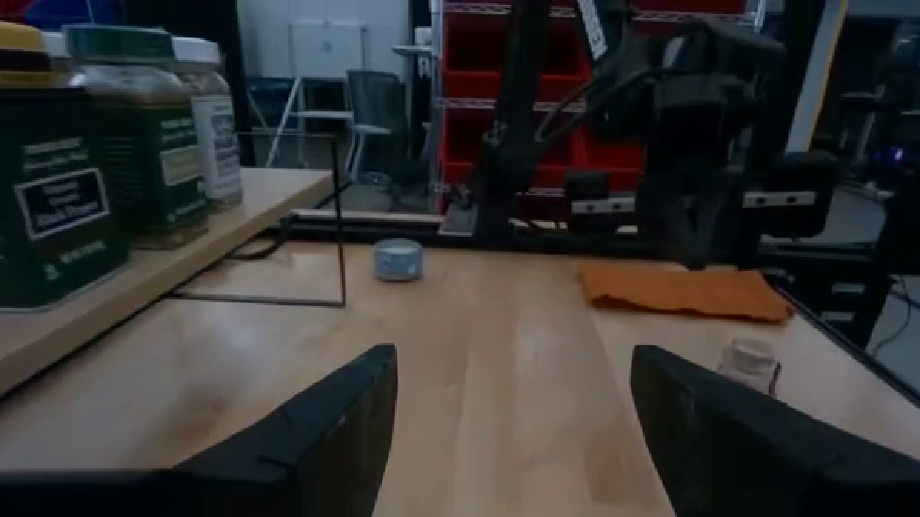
- In gripper-forward terms, how far away is the green-lidded jar seen at (x=48, y=233) from the tips? (in millimetres)
- 99 mm
- What's the distance from my viewpoint to the green lid seen at (x=100, y=43)? (in millimetres)
- 240 mm
- Please report the left/right offset of the green-lidded jar seen at (x=48, y=233) from the gripper. (in millimetres)
- 183 mm to the left
